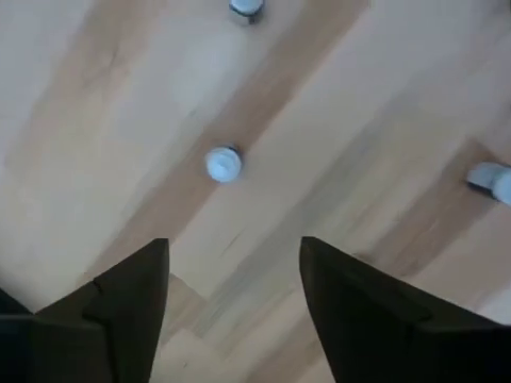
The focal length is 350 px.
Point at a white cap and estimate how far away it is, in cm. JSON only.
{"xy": [223, 159], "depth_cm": 19.3}
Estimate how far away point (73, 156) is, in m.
0.221
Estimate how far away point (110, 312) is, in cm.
6.2
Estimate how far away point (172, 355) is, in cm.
24.8
